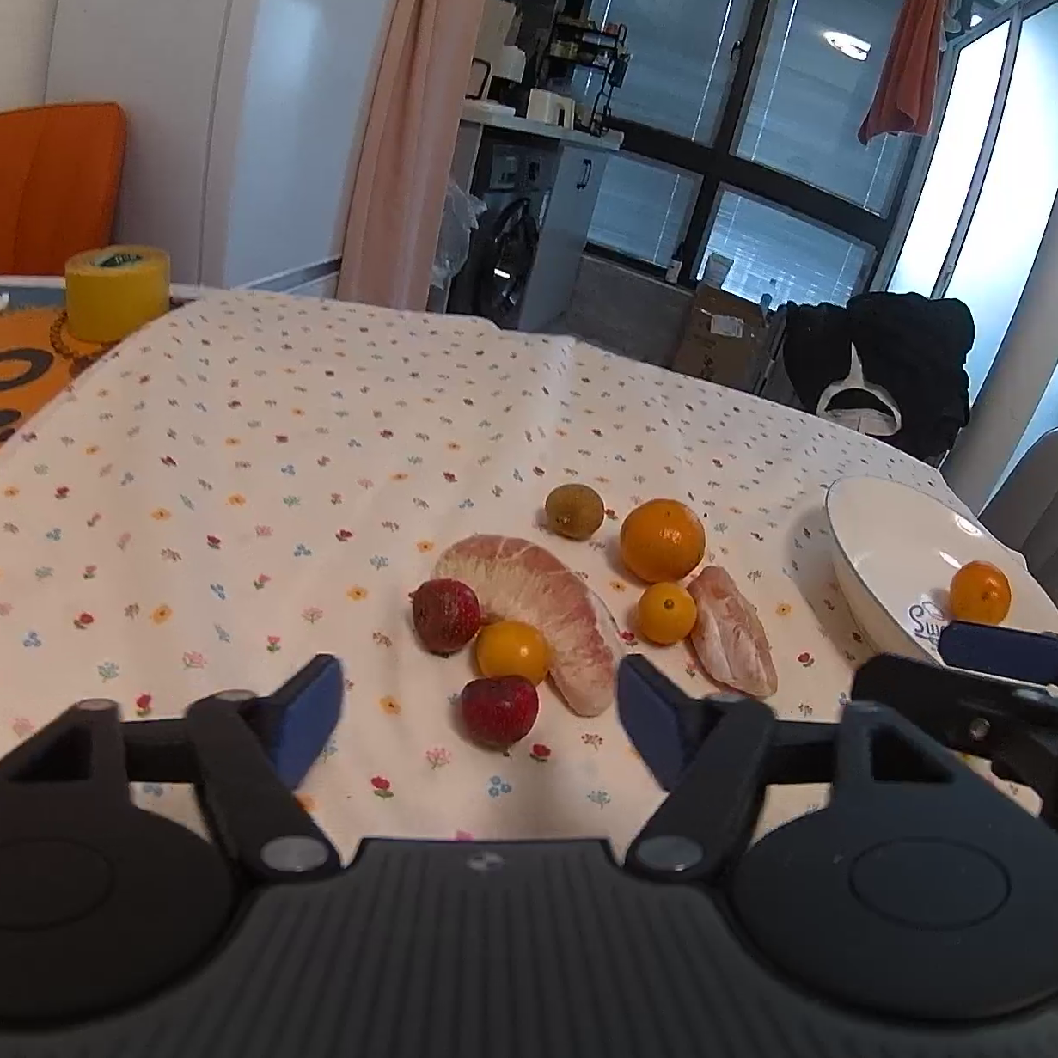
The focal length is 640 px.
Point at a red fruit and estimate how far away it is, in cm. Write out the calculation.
Position in the image: (448, 617)
Opposite edges: (440, 578), (453, 652)
Apparent size = √((453 - 440)² + (652 - 578)²) = 75 px
Physical size ≈ 2.7 cm
Distance = focal length · physical size / apparent size = 640 · 2.7 / 75 = 23.0 cm
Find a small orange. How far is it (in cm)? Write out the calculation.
Position in the image: (663, 535)
Opposite edges: (620, 545), (705, 535)
Apparent size = √((705 - 620)² + (545 - 535)²) = 86 px
Physical size ≈ 4.0 cm
Distance = focal length · physical size / apparent size = 640 · 4.0 / 86 = 29.8 cm
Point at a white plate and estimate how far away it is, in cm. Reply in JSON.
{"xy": [902, 543], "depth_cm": 35.4}
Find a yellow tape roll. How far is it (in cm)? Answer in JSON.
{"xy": [113, 287], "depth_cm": 36.3}
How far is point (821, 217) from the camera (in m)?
2.222
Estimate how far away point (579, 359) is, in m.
0.509
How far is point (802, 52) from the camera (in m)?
1.910
